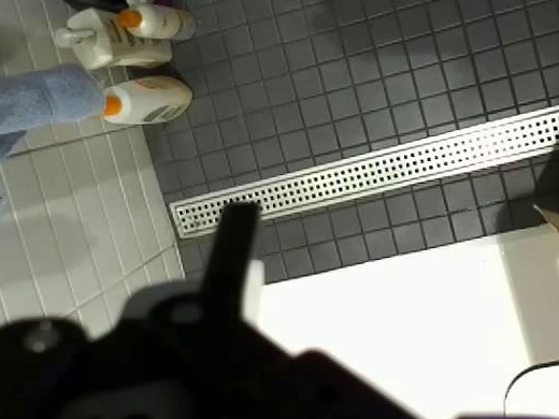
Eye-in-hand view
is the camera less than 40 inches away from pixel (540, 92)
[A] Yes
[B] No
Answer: [B] No
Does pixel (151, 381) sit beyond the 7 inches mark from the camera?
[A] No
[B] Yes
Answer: [A] No
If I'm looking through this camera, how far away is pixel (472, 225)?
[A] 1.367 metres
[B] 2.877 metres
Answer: [A] 1.367 metres
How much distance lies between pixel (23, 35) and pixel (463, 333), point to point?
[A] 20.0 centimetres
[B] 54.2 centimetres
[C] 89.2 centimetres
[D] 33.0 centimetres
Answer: [C] 89.2 centimetres
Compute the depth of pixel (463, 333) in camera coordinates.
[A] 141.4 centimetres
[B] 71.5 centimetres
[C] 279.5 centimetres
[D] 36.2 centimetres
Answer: [A] 141.4 centimetres
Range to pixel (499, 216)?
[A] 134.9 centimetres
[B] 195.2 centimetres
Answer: [A] 134.9 centimetres
